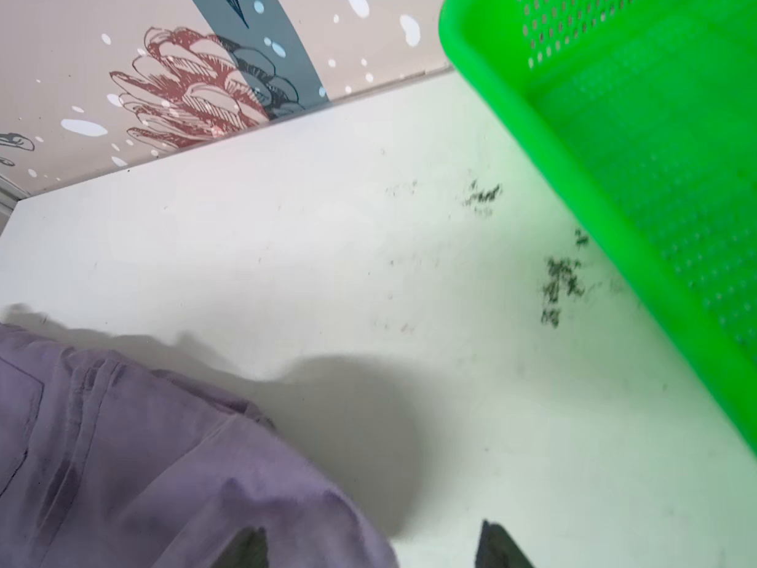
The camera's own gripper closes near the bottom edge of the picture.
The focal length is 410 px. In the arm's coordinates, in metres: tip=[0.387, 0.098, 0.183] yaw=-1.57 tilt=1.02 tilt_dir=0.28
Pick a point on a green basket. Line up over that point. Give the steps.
Green basket: pixel (486, 73)
Spot straight below the gripper: (495, 552)
Offset right in the image ≈ 0.043 m, after correcting for the viewing angle (in raw pixels, the point is left of the landing spot)
Offset up in the image ≈ 0.224 m
Image right, in the arm's axes = (cos(yaw), sin(yaw)) = (cos(-1.57), sin(-1.57)) = (0.001, -1.000)
Image up, in the arm's axes = (-sin(yaw), cos(yaw)) = (1.000, 0.001)
Move = offset right · image right + offset up · image up = 0.043 · (0.001, -1.000) + 0.224 · (1.000, 0.001) = (0.224, -0.043) m
Goal = tip + move = (0.387, 0.098) + (0.224, -0.043) = (0.611, 0.055) m
Distance to move = √(0.224² + (-0.043)²) = 0.228 m
Lined up already (within 0.02 m)? 0.228 ≥ 0.02, so no
